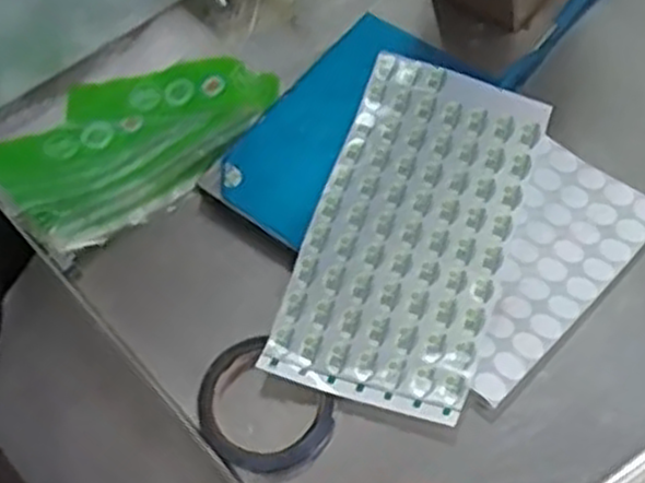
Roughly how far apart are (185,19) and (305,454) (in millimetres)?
375

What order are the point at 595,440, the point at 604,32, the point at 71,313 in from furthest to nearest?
the point at 71,313 → the point at 604,32 → the point at 595,440

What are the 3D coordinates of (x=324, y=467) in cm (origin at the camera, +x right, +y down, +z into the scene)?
(0.1, 14.9, 54.8)

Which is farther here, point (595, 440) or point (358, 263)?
point (358, 263)

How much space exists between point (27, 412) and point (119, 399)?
119 millimetres

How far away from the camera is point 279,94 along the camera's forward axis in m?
0.676

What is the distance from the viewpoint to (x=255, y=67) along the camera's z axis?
0.711m

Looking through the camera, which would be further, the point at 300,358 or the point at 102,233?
the point at 102,233

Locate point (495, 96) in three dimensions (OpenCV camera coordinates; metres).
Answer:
(0.133, -0.110, 0.638)

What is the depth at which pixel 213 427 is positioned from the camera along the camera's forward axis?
0.557 metres

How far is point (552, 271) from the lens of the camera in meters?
0.588

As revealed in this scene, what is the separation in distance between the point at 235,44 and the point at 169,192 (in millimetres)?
152

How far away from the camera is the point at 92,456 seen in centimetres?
121.6

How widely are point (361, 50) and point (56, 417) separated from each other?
77.7 cm

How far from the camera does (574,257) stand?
59.1 cm

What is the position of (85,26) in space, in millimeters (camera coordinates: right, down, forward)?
(-174, -159, 670)

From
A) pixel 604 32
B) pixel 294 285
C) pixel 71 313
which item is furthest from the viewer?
pixel 71 313

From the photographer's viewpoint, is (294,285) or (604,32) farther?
(604,32)

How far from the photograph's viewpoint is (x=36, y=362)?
1.201m

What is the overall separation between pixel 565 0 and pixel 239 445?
44.4 cm

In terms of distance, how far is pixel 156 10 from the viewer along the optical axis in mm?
702

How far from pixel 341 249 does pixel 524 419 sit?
6.83 inches

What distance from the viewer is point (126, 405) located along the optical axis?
1.230 metres
